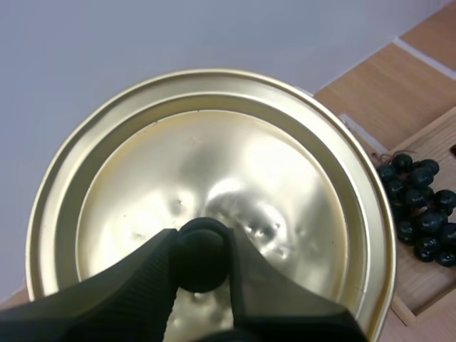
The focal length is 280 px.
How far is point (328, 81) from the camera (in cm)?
44.5
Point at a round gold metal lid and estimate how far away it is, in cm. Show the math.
Location: (231, 146)
Endpoints: (47, 174), (390, 215)
Size in the image = √((390 - 47)² + (215 - 174)²) = 345 px
Actual size ≈ 16.8 cm
Depth = focal length × actual size / size in the image = 280 × 16.8 / 345 = 13.6 cm
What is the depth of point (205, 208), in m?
0.142
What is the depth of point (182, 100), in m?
0.144
